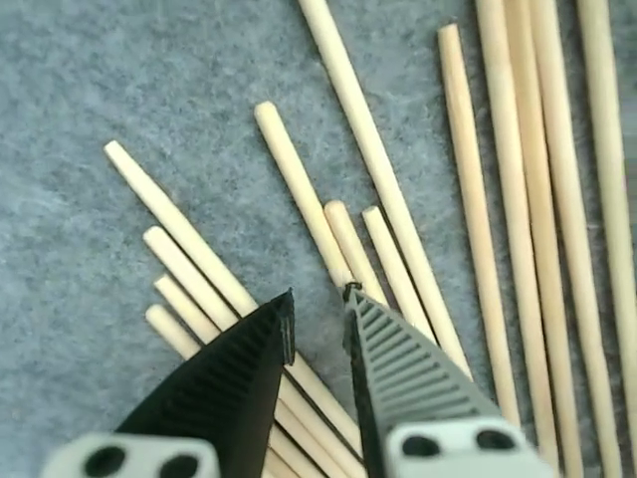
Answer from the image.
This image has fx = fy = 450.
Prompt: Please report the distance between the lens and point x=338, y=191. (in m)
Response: approx. 0.119 metres

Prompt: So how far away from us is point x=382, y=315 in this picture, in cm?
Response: approx. 10.9 centimetres

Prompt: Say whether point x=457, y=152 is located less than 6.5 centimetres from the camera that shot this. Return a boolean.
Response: false

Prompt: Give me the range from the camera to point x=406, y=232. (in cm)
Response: approx. 12.0 centimetres

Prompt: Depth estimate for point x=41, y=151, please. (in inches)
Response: approx. 4.6 inches

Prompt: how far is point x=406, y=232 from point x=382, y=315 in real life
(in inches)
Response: approx. 1.0 inches

